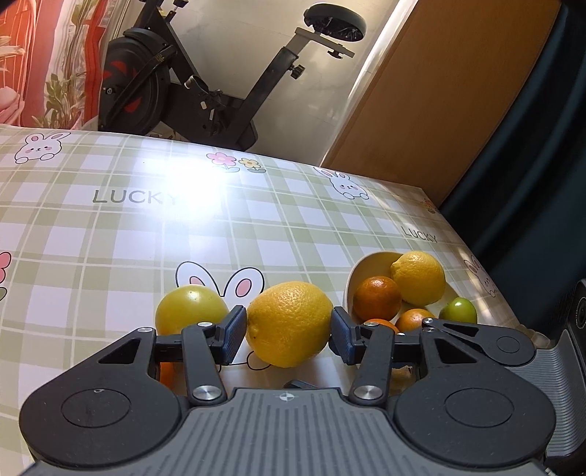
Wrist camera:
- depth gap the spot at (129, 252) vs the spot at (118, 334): 5 centimeters
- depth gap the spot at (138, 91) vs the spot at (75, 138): 55 centimeters
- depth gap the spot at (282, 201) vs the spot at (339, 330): 20 centimeters
